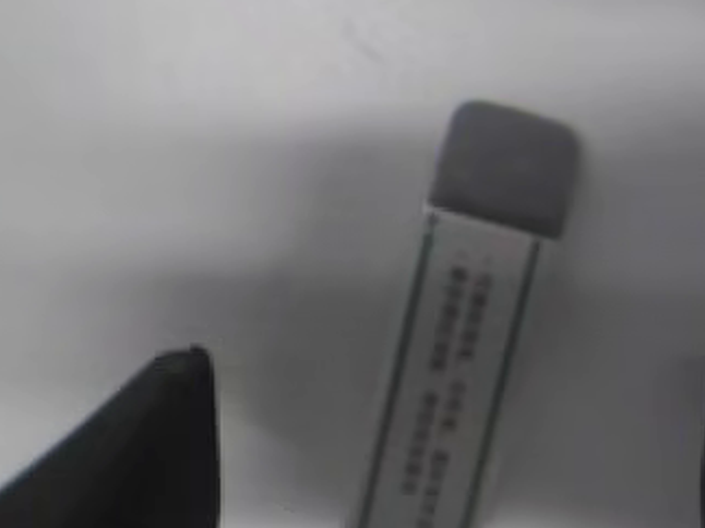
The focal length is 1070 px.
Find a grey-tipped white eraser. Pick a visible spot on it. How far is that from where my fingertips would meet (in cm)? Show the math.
Where the fingertips would meet: pixel (459, 457), depth ≈ 12.0 cm
Grey-tipped white eraser: pixel (457, 389), depth ≈ 12.2 cm
Forward = object depth − fingertip depth = 12.2 − 12.0 = 0.2 cm
Right of the fingertips ≈ 0.0 cm
Down from the fingertips ≈ -0.7 cm
Distance = √(forward² + right² + down²) = √(0.2² + 0.0² + (-0.7)²) = 0.7 cm
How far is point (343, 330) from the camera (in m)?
0.128
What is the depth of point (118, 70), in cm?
12.3
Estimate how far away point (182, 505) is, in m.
0.106
